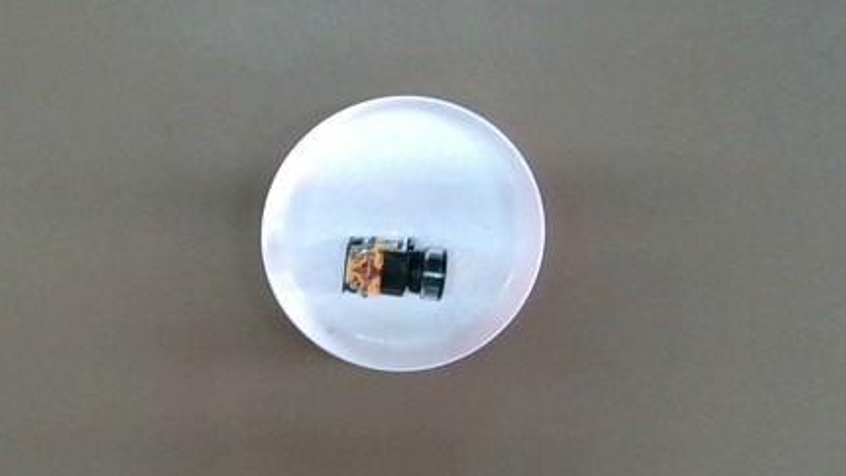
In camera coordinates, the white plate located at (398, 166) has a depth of 19.7in.
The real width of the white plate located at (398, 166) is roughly 7.3in.
